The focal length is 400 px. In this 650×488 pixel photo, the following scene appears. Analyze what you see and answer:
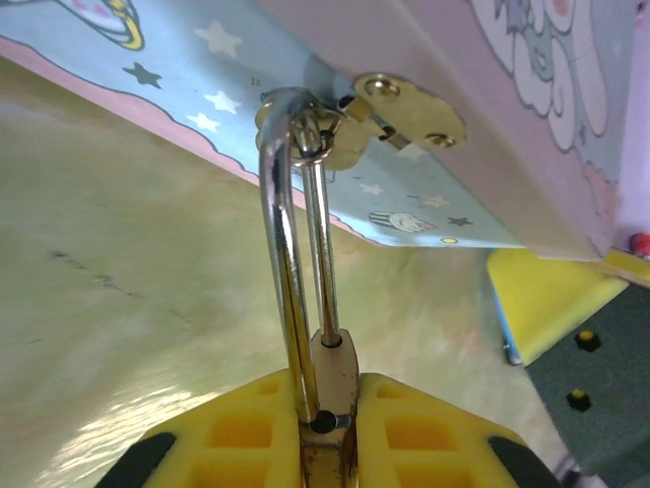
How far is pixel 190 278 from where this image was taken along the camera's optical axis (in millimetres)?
109

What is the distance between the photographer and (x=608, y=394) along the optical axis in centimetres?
10.7

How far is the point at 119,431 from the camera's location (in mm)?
99

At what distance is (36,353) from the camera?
8.6 centimetres

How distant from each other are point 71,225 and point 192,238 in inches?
1.14

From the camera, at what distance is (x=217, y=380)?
0.385 ft

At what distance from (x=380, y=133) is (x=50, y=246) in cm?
7.5

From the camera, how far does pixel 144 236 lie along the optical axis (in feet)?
0.330

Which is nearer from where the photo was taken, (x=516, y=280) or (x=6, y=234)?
(x=6, y=234)

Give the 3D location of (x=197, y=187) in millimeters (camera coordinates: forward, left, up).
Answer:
(110, 35, 15)

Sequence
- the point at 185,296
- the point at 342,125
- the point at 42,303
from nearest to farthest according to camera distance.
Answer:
the point at 342,125 < the point at 42,303 < the point at 185,296

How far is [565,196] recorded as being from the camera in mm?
79

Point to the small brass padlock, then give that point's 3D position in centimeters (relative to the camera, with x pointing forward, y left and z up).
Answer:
(334, 358), at (8.3, -0.2, -2.4)

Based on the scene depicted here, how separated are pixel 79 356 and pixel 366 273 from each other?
102 mm

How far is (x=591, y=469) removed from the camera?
111 millimetres

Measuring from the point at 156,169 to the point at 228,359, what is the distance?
0.191 ft

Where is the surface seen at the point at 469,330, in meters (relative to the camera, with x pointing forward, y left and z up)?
(0.227, -0.082, -0.050)

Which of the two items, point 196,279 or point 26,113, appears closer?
point 26,113
